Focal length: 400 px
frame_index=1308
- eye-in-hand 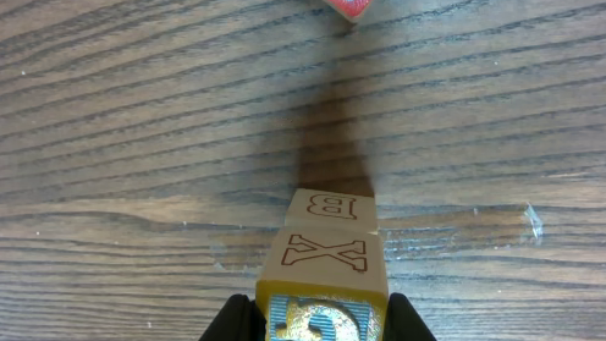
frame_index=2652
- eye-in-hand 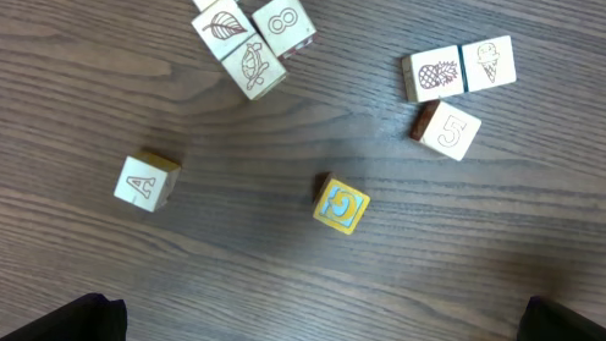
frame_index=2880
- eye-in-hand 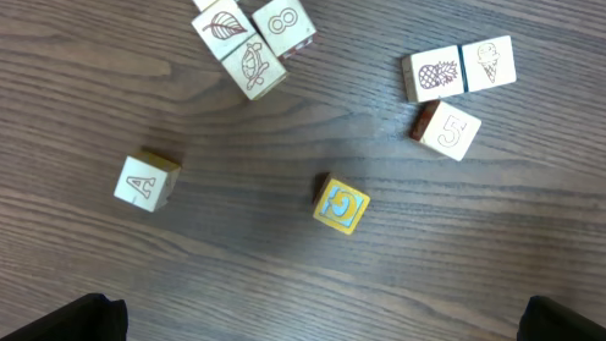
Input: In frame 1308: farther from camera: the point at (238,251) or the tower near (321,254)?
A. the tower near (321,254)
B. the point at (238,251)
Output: B
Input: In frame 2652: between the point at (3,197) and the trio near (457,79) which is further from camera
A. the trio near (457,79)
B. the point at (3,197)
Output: B
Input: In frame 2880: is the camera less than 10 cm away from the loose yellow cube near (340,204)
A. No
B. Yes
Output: A
